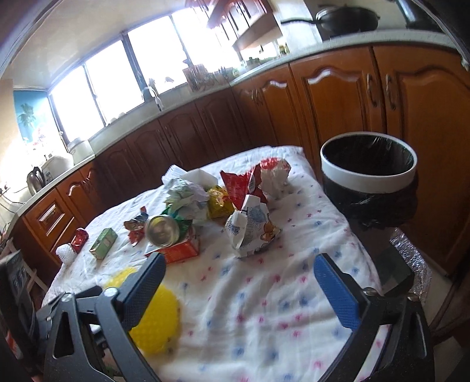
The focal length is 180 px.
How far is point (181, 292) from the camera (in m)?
0.199
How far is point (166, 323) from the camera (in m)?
0.145
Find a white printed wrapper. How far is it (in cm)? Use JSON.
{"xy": [250, 230], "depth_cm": 19.7}
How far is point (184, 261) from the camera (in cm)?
24.4
